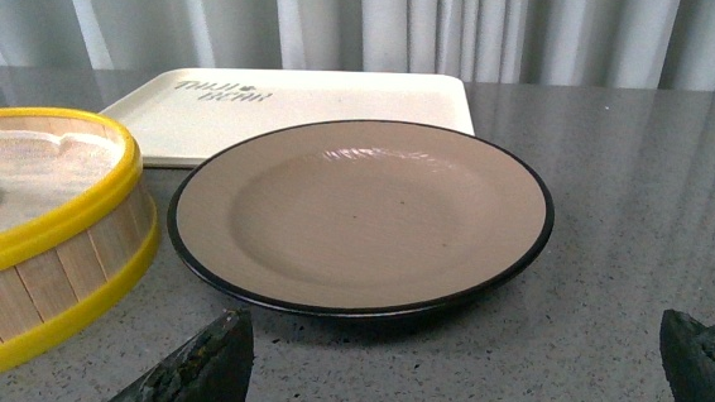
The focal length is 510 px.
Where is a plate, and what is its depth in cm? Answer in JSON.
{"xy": [360, 211], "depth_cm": 33.9}
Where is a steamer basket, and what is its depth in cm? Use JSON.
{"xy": [57, 219], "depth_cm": 23.9}
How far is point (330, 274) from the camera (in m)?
0.286
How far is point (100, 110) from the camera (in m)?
0.576
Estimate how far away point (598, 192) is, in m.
0.415
